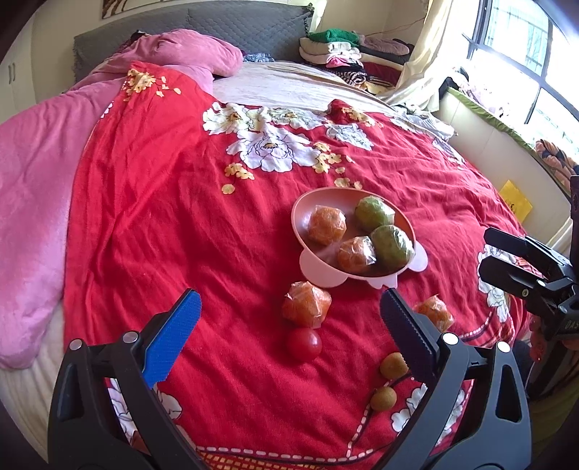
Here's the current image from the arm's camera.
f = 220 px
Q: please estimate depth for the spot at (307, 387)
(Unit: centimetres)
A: 14.3 cm
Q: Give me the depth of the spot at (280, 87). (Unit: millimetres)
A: 733 mm
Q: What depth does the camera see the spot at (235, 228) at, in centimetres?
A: 22.6 cm
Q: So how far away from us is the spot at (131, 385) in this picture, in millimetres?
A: 40 mm
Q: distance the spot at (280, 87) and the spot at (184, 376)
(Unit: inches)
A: 35.5 in
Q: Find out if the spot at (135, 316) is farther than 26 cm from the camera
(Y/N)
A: N
